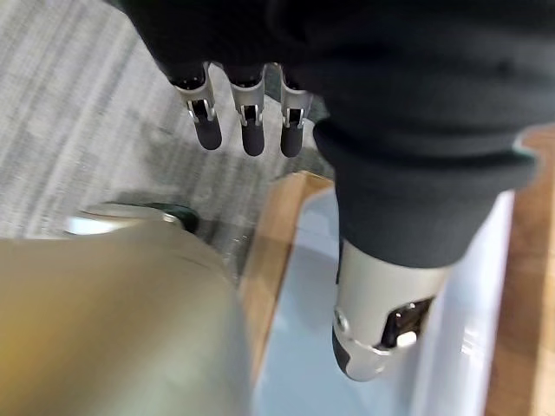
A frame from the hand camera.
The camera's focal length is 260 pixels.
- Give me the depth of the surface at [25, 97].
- 46.6cm
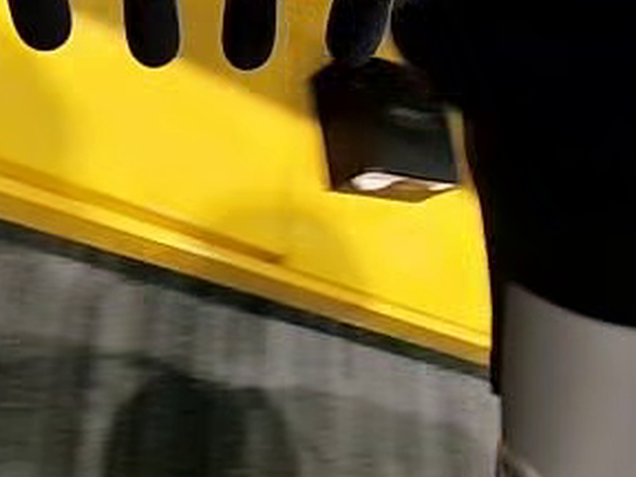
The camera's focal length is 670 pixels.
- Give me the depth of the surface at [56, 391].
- 52.3cm
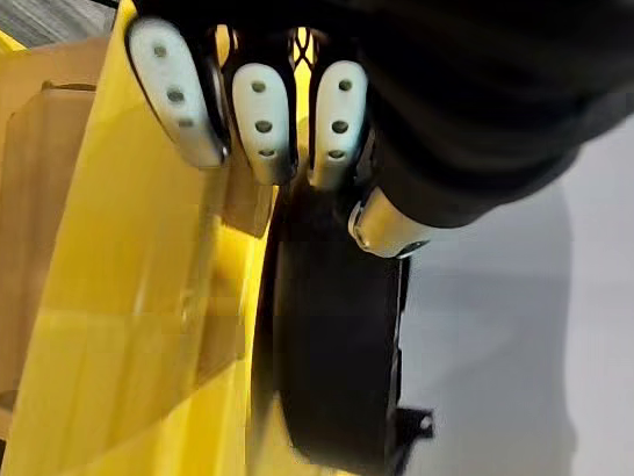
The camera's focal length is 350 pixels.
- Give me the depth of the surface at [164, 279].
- 11.9cm
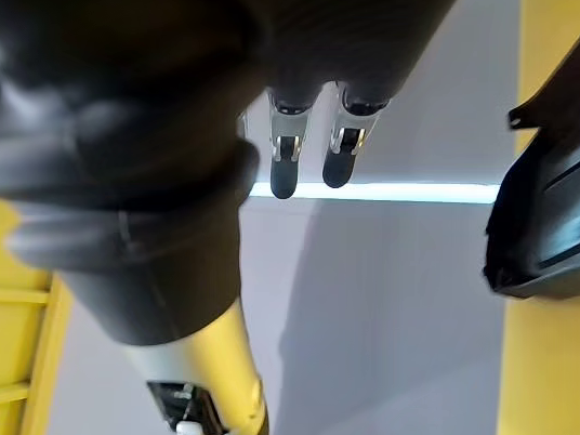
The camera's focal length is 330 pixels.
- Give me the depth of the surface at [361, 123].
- 14.9cm
